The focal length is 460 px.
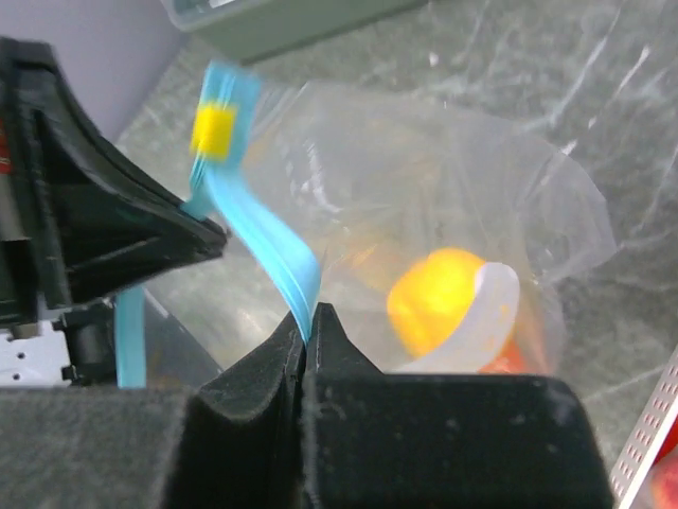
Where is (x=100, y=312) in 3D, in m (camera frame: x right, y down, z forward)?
(-0.241, 0.058, 0.459)

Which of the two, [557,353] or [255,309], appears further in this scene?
[255,309]

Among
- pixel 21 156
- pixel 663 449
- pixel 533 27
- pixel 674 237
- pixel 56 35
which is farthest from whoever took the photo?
pixel 56 35

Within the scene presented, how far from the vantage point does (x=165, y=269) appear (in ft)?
0.761

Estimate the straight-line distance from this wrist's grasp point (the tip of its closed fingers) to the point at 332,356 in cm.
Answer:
5.6

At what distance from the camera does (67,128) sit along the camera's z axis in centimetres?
16.1

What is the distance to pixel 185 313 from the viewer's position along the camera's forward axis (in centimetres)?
57.3

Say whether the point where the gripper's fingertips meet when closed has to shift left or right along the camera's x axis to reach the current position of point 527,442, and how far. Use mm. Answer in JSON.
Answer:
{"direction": "right", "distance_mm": 21}

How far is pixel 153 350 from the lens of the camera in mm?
564

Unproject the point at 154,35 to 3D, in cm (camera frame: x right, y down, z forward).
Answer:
(-25.7, -30.3, 62.8)

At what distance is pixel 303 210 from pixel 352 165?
77 millimetres

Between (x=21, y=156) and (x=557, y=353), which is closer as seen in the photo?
(x=21, y=156)

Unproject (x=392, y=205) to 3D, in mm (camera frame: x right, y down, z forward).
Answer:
(59, -55, 513)

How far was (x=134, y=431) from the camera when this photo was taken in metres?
0.032

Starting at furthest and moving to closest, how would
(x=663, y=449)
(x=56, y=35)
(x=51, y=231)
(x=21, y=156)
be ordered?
(x=56, y=35) → (x=663, y=449) → (x=51, y=231) → (x=21, y=156)

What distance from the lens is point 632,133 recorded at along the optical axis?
1.451 ft

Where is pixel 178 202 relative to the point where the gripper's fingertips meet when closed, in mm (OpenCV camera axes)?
(-71, -44, 75)

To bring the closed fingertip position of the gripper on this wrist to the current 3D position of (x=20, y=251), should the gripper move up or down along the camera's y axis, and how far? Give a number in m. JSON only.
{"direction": "up", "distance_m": 0.019}

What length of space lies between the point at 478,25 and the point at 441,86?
78mm

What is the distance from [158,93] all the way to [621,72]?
1.878ft

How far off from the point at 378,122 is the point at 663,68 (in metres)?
0.283

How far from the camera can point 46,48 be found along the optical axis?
0.547ft

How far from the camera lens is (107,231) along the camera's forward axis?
0.200 m

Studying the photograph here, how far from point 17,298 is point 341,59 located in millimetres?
478

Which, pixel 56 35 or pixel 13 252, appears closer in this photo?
pixel 13 252

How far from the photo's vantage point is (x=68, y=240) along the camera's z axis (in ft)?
0.619

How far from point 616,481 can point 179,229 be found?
0.418 m
